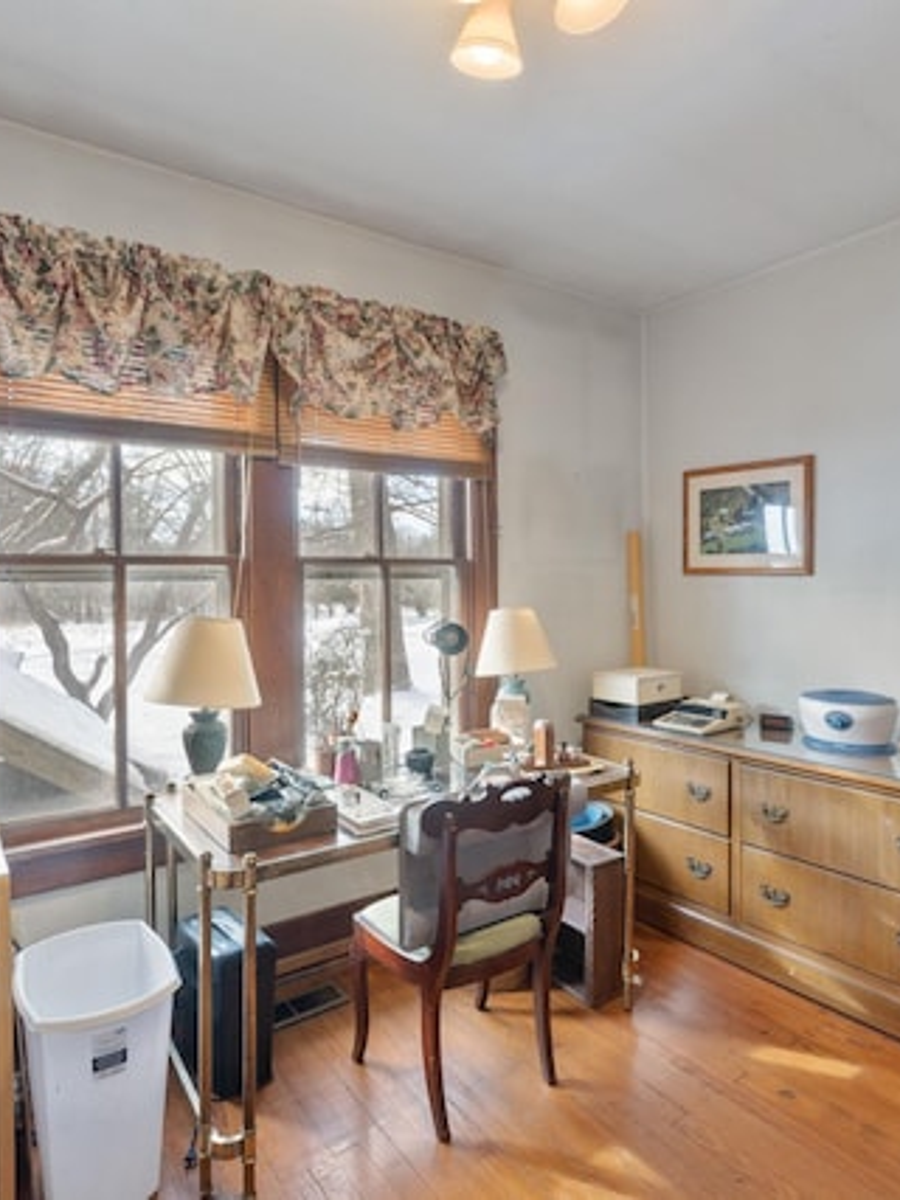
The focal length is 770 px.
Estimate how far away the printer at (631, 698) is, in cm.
325.0
